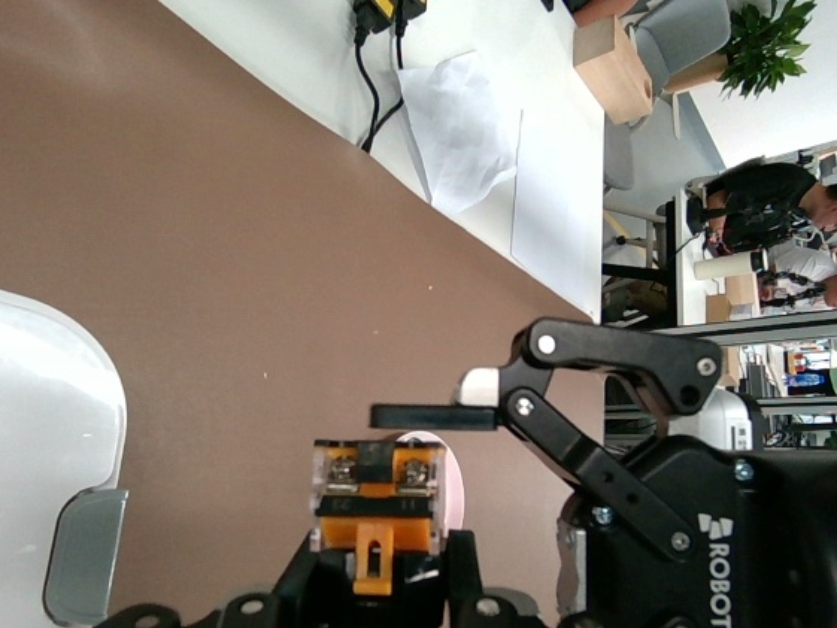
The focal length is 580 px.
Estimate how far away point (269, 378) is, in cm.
55.4
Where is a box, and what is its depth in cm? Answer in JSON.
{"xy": [606, 63], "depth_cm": 122.4}
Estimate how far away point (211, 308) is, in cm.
51.0
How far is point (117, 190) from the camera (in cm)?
45.2
